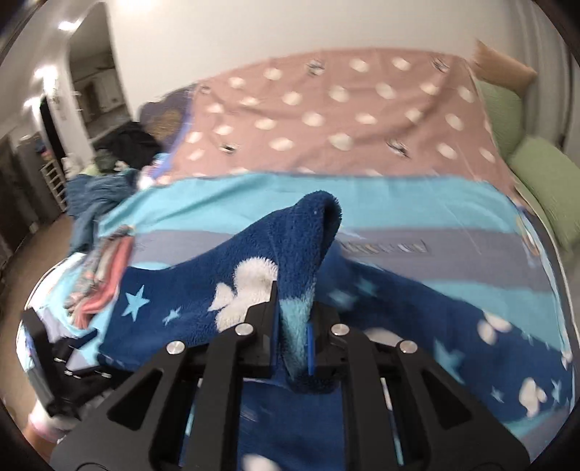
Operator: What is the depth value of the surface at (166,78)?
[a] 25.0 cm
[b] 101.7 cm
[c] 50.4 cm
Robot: b
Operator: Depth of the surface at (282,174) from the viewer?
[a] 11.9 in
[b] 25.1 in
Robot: b
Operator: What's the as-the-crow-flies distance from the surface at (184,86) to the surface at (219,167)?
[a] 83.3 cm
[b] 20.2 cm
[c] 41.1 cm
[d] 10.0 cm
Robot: a
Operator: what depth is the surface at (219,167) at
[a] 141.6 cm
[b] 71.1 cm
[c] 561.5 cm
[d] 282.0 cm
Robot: b
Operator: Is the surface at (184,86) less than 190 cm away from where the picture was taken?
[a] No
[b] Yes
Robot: b
